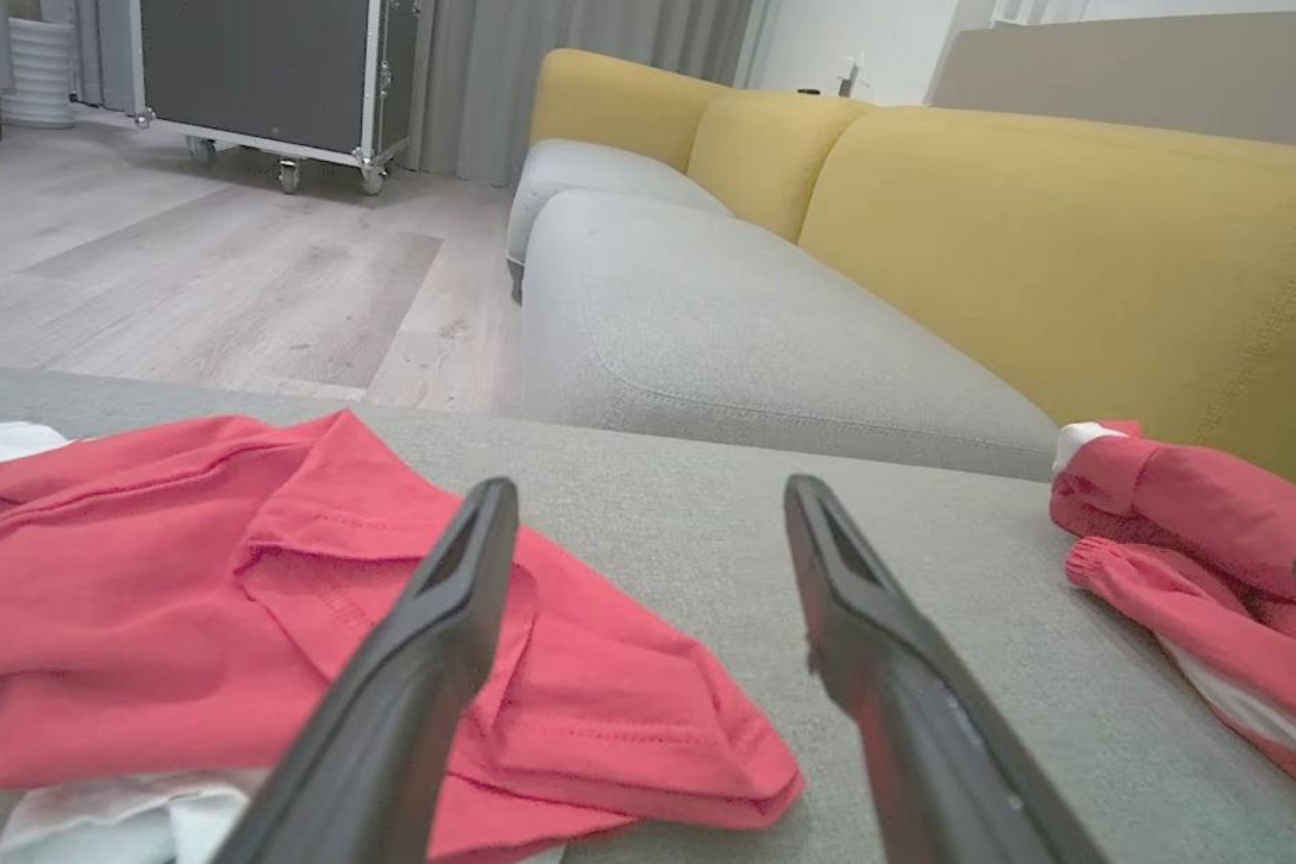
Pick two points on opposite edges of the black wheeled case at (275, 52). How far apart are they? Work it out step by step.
True span ≈ 71.1 cm
Edge pixels: (141, 52), (383, 52)
Span in pixels = 383 − 141 = 242 px
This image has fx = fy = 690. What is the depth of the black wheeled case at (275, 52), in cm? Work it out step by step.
Distance = focal length × true span / span in pixels = 690 × 71.1 / 242 = 202.7 cm
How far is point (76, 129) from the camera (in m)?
2.411
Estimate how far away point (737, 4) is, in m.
3.138
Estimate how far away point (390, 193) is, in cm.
258.6
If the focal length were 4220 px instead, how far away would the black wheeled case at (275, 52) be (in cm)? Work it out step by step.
Distance = focal length × true span / span in pixels = 4220 × 71.1 / 242 = 1239.8 cm
